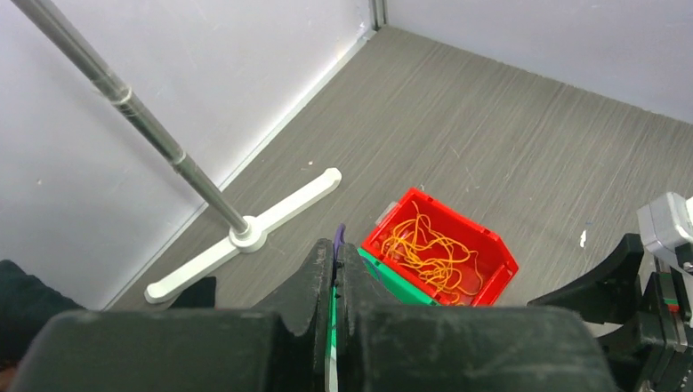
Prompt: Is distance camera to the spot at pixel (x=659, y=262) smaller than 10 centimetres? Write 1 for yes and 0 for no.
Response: 0

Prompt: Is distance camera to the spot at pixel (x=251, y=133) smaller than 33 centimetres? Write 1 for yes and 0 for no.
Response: 0

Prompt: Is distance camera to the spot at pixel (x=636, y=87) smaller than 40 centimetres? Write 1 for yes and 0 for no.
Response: 0

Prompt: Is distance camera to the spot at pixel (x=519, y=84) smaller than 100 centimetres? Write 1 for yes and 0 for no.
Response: 1

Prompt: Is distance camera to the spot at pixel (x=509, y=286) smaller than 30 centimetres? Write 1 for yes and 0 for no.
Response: 0

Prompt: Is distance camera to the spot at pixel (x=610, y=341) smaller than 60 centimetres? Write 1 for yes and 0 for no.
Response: 1

